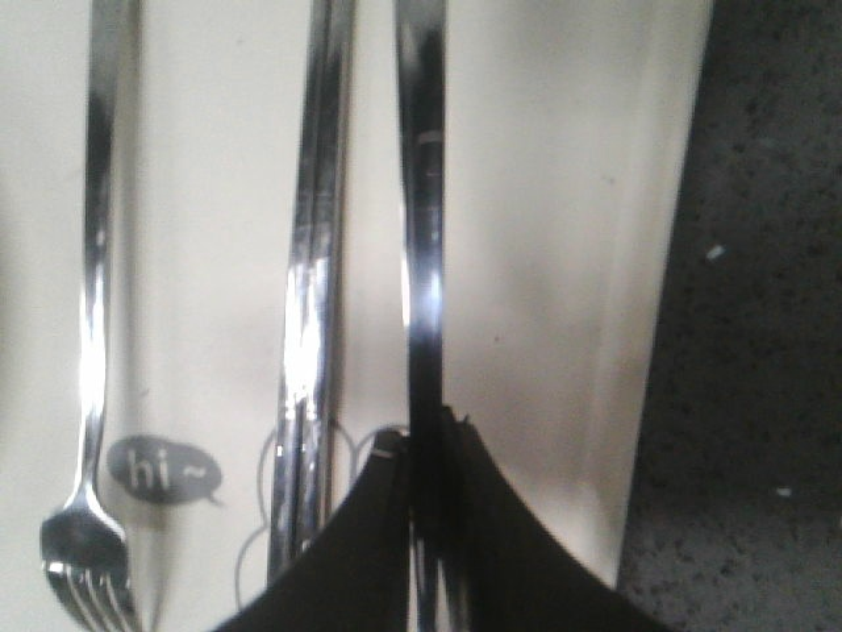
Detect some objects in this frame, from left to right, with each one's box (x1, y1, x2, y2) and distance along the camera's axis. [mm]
white plastic tray: [0, 0, 710, 632]; 141 mm
silver metal fork: [41, 0, 141, 632]; 161 mm

